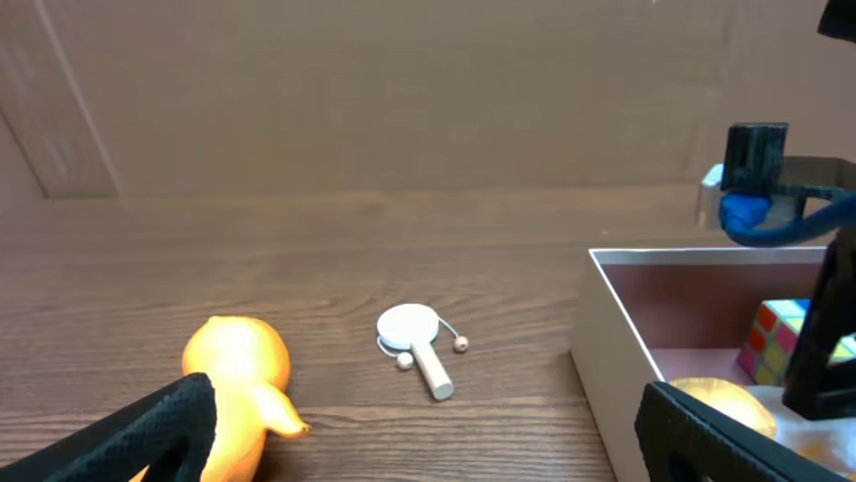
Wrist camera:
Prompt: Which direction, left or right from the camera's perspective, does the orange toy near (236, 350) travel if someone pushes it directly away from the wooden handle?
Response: Left

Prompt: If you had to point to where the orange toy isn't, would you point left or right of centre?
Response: Right

